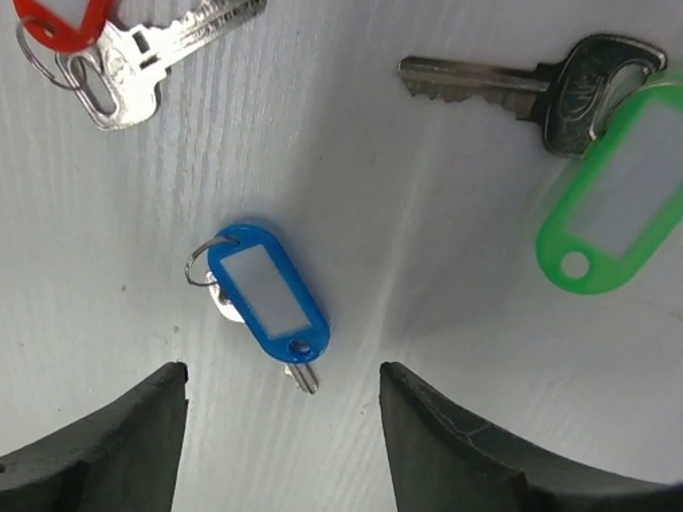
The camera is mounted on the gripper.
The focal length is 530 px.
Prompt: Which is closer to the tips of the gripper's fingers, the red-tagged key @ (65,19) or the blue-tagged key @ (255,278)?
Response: the blue-tagged key

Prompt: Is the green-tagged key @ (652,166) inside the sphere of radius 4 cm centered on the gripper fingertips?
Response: no

